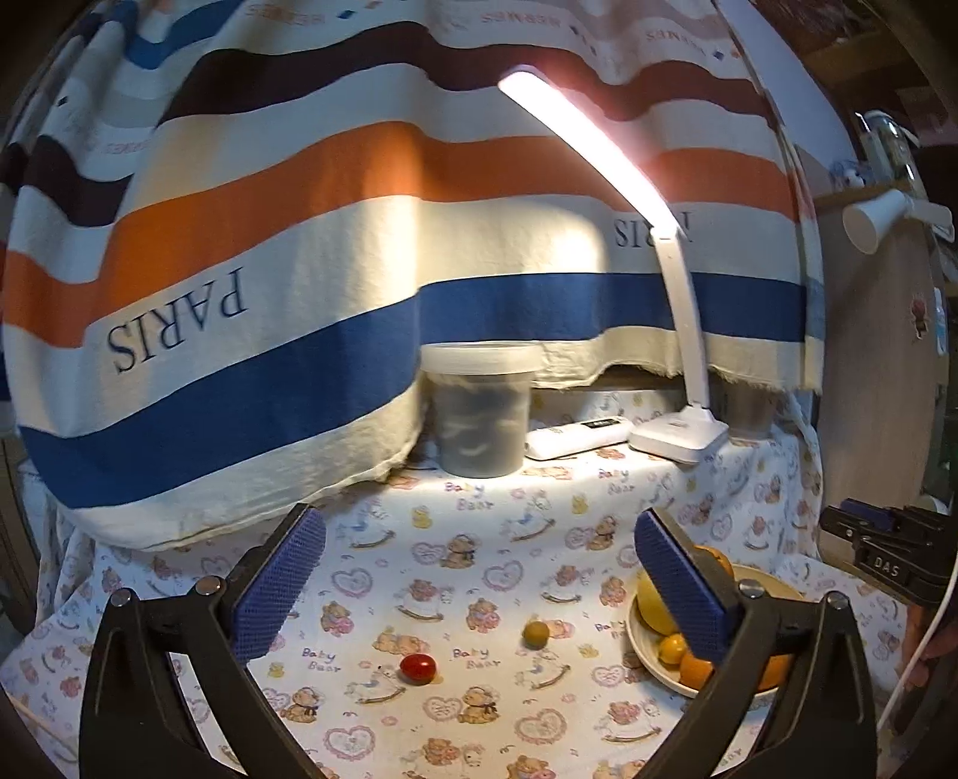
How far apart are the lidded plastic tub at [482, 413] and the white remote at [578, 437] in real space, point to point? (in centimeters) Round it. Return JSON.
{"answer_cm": 12}

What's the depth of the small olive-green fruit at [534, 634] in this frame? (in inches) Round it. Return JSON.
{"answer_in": 10}

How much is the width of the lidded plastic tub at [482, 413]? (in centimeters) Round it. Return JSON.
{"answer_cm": 9}

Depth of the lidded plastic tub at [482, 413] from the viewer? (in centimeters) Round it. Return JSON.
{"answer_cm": 29}

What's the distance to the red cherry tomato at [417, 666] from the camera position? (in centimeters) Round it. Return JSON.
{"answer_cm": 23}

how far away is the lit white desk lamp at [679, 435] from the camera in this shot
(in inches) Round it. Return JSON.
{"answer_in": 13}

